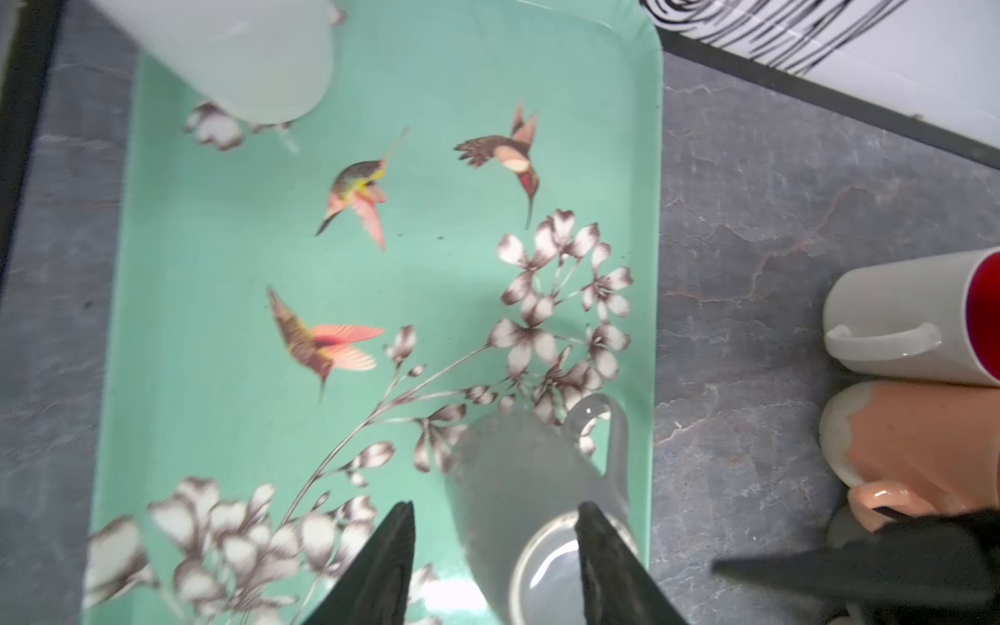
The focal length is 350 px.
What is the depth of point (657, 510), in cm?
25.4
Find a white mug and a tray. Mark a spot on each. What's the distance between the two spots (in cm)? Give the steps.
White mug: at (894, 311), depth ~ 24.3 cm
Tray: at (220, 433), depth ~ 19.6 cm
Gap in the image plane ~ 43.6 cm
Depth gap = 24.3 - 19.6 = 4.7 cm
Straight-line distance = sqrt(gap in the image plane**2 + depth gap**2) = sqrt(43.6**2 + 4.7**2) = 43.9 cm
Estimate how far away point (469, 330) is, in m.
0.227
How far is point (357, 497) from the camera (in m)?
0.209
